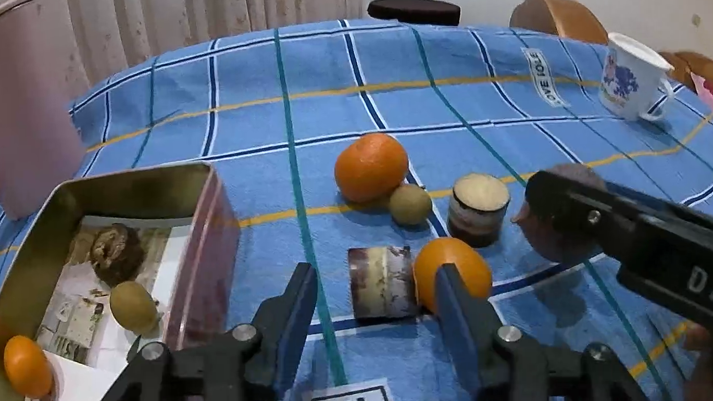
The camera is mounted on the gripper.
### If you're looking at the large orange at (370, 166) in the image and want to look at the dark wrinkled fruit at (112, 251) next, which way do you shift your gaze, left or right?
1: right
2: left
2

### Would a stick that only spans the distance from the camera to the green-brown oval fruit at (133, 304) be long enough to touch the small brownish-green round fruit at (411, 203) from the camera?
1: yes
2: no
2

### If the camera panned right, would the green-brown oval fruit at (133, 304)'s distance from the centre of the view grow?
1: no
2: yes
2

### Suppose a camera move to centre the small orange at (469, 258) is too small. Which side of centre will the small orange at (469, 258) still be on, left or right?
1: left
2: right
2

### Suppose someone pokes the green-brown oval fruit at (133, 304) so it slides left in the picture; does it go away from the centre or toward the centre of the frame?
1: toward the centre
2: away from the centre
2

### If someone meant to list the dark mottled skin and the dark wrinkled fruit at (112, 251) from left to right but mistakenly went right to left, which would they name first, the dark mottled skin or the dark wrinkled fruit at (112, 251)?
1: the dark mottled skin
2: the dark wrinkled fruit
1

